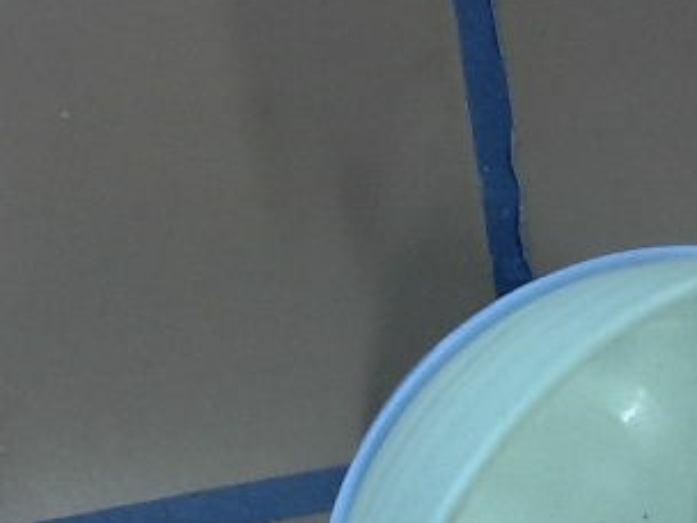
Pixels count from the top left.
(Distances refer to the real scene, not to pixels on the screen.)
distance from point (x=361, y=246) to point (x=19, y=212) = 7.7 centimetres
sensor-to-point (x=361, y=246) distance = 24.6 centimetres
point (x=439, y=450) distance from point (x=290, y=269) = 6.7 centimetres
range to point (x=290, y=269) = 24.4 centimetres
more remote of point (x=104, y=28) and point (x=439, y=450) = point (x=104, y=28)
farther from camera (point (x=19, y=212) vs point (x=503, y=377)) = point (x=19, y=212)
